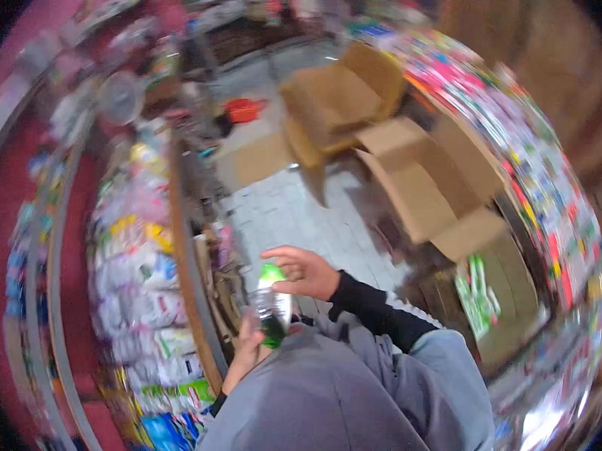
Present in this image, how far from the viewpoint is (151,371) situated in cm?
46.4

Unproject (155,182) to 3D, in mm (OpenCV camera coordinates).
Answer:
(-551, -163, 735)

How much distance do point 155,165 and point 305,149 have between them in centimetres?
72.9

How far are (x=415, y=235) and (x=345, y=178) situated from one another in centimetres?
90.0

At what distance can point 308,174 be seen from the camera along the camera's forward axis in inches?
49.58

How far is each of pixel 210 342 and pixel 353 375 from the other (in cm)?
58.1

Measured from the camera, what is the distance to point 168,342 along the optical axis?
516 millimetres

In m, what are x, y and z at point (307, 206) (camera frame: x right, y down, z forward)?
(0.043, -0.124, 1.527)

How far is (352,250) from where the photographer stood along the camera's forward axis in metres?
1.363

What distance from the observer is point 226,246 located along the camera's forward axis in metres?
1.155

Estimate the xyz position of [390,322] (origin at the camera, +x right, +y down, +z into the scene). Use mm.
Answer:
(141, 154, 322)

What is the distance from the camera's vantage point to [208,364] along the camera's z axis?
566 mm

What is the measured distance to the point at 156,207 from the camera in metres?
0.715

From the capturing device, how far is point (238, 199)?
1.640 metres

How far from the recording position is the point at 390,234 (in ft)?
4.126

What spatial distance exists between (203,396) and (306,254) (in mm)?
544

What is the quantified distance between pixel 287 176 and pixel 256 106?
84.5 cm

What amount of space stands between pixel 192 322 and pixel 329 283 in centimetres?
52.8
